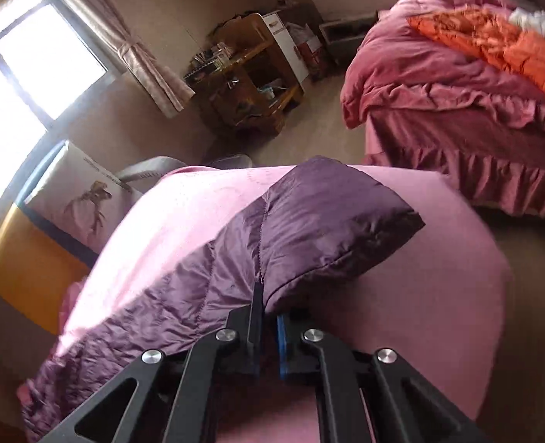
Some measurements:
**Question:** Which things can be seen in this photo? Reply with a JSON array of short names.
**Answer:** ["purple cloth", "pink-covered surface", "black gripper", "window", "curtain", "wooden furniture", "bed with ruffled pink cover", "orange cloth", "cushion", "floor"]

**Question:** What depth would a depth sensor at the camera report for the pink bedspread at x=439, y=320? Tell me briefly.
**Answer:** Somewhere near 0.116 m.

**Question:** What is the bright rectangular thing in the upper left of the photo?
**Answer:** It is a window with daylight coming through it.

**Question:** I'm checking: the wooden desk at x=250, y=84 further than 0.79 m from the camera? Write 1 for yes and 0 for no.
**Answer:** 1

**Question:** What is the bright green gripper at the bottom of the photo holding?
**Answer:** The gripper is black, not bright green, and it is holding a piece of dark purple fabric.

